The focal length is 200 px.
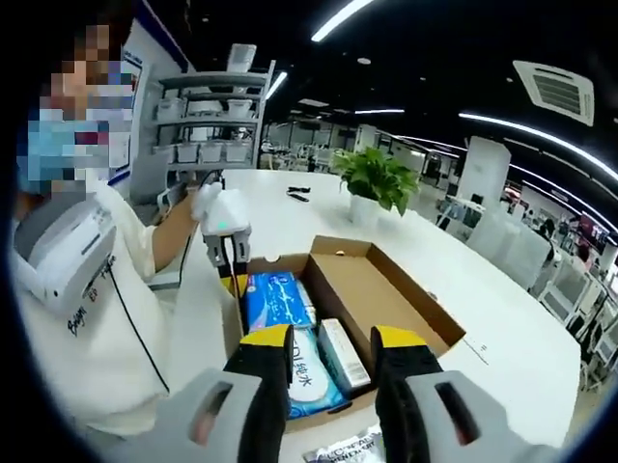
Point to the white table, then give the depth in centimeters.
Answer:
[290,207], 90.8 centimeters

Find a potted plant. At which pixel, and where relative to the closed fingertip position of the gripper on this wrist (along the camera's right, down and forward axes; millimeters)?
[375, 183], offset (174, -250, 599)

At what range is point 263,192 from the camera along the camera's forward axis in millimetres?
1072

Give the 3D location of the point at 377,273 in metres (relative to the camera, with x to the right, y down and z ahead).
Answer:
(0.111, 0.081, 0.423)

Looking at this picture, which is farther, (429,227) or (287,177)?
(287,177)

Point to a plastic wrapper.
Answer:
(343, 449)

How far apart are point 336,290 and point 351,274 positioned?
0.075m

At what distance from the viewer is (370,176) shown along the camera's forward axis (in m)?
0.724

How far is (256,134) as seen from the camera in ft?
6.390

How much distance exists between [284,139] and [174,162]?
11.504 feet

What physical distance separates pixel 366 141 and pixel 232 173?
4581mm

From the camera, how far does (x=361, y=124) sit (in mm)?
4943

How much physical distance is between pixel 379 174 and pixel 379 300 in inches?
20.66

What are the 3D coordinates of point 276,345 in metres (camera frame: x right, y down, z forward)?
(-0.023, 0.052, 0.085)

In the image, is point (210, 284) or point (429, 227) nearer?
point (210, 284)

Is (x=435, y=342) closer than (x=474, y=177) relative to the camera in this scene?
Yes

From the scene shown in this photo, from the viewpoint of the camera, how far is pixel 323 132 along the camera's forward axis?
5.097 m

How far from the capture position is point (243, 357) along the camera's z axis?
7.3cm

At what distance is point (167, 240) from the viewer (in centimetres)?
32.4

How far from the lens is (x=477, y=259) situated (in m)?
0.748
